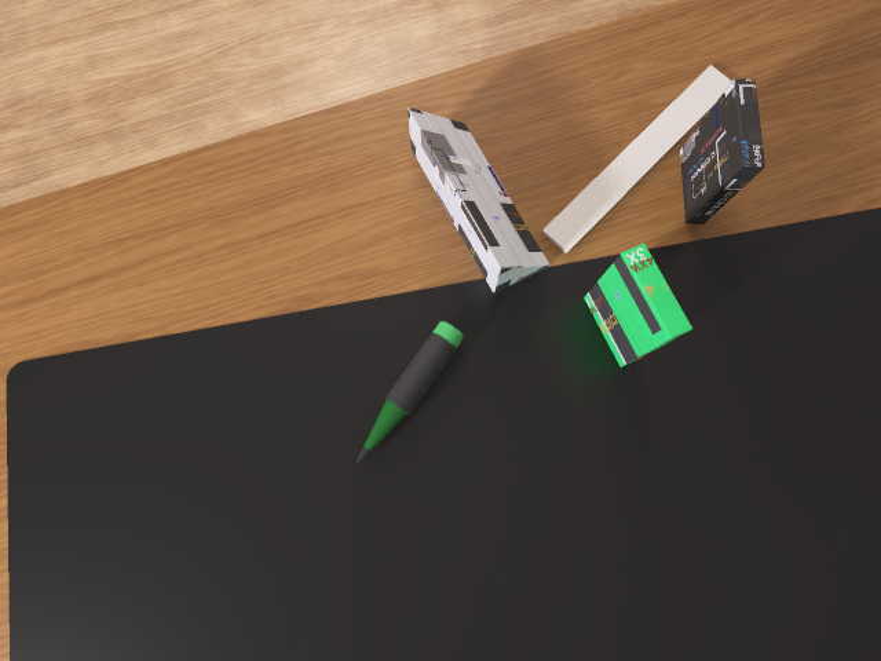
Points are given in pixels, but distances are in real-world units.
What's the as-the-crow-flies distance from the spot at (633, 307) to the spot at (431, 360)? 125mm.
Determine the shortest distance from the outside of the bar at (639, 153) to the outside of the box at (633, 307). 34mm.
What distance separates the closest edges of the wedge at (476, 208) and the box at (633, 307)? 32mm.
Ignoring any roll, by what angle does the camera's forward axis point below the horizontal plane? 76 deg.
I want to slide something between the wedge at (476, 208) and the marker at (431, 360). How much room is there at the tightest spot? 39mm.
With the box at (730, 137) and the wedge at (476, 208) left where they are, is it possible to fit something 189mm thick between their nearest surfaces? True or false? False.
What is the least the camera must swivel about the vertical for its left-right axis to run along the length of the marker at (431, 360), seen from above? 55 deg.
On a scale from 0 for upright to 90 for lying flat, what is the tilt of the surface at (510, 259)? 42 deg.
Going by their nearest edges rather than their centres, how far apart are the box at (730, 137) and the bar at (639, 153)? 6mm.
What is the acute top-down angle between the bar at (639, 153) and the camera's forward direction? 43 deg.
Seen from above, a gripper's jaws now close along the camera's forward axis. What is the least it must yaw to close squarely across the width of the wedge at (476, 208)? 62 deg.
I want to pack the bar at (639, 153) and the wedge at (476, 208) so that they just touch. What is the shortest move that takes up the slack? 8mm.
